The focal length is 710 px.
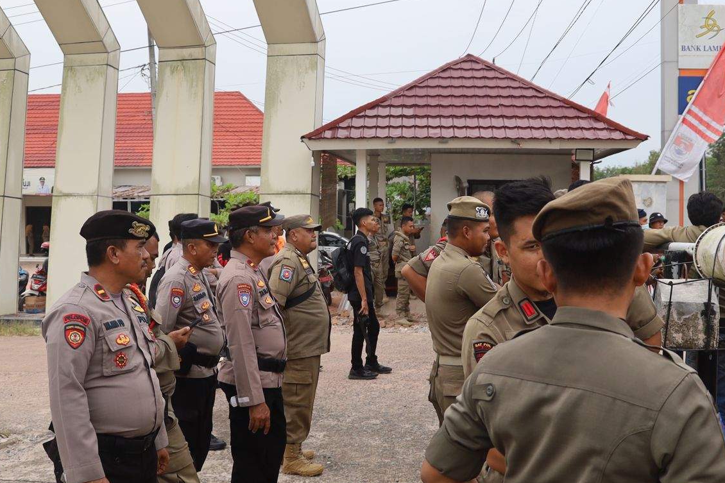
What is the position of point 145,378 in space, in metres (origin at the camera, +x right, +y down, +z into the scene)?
(-0.86, 0.55, 2.84)

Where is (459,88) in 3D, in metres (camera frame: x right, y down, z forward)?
(1.75, -2.76, 12.80)

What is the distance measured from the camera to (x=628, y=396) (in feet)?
4.30

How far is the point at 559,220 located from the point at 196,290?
9.71ft

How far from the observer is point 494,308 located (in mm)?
2579

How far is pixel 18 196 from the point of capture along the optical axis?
12350mm

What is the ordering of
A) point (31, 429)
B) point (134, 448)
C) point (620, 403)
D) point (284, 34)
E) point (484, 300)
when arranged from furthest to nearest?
point (284, 34)
point (31, 429)
point (484, 300)
point (134, 448)
point (620, 403)

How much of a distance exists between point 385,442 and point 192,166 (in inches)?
278

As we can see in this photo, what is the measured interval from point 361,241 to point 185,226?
4248 mm

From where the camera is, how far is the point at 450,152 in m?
12.9

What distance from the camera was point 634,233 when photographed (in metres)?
1.47

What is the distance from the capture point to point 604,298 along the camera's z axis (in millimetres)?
1459

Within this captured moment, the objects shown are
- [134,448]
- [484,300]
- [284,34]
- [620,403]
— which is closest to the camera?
[620,403]

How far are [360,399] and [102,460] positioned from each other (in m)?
4.39

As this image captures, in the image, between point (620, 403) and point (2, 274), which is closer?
point (620, 403)

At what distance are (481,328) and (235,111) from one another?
25.0 metres

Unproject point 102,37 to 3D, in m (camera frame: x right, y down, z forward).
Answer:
(-4.19, -3.29, 11.72)

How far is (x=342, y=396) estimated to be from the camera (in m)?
7.05

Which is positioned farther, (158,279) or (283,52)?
(283,52)

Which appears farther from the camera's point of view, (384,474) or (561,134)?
(561,134)

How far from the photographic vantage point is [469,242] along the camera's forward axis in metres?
3.54

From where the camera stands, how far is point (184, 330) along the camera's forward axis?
155 inches

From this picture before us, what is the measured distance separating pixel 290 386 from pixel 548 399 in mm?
3531
